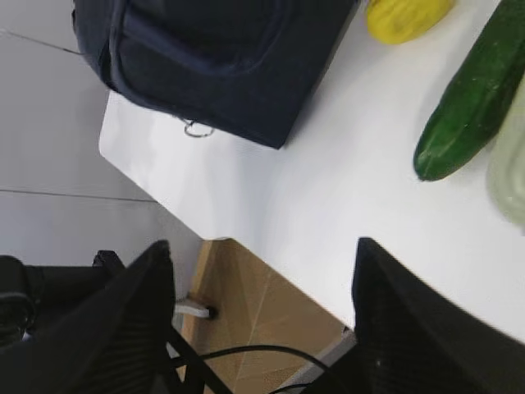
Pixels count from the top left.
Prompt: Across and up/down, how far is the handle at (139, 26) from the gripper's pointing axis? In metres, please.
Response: The in-plane displacement from the gripper axis to the handle at (139, 26) amounts to 0.070 metres to the left and 0.057 metres up.

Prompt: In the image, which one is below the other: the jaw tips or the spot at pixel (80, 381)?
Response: The spot at pixel (80, 381) appears below the jaw tips in the image.

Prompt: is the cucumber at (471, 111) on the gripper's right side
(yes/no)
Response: yes

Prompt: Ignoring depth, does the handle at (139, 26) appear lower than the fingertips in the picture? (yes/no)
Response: No.

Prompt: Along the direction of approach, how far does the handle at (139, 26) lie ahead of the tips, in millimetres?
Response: Roughly 167 millimetres ahead of the tips.

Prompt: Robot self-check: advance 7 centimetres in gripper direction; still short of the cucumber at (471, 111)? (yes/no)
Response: yes

